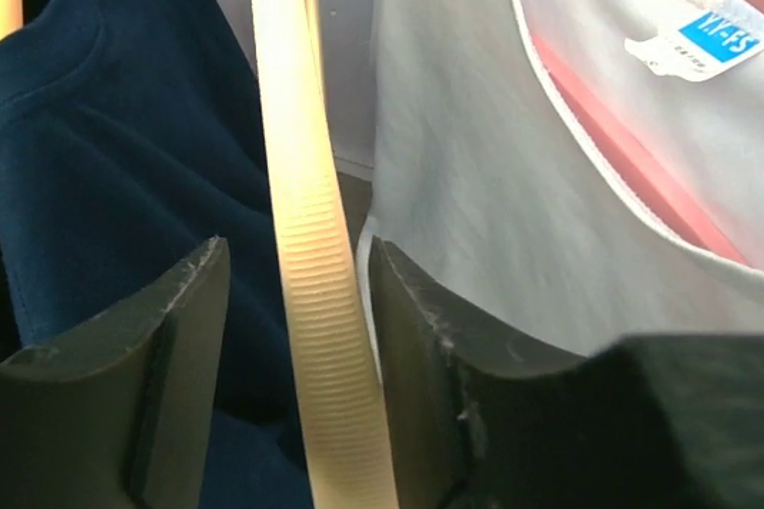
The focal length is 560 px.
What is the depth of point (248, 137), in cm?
42.1
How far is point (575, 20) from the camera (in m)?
0.194
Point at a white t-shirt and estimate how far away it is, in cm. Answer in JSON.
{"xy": [495, 190], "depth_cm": 31.6}
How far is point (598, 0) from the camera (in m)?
0.182
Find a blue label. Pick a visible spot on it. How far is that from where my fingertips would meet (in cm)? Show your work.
Where the fingertips would meet: at (297, 251), depth: about 14.9 cm
Blue label: at (711, 33), depth: about 15.2 cm
Ahead = object depth - fingertip depth = 15.2 - 14.9 = 0.3 cm
Right of the fingertips: about 11.3 cm
Down from the fingertips: about -5.9 cm
Distance = sqrt(ahead^2 + right^2 + down^2) = sqrt(0.3^2 + 11.3^2 + (-5.9)^2) = 12.8 cm
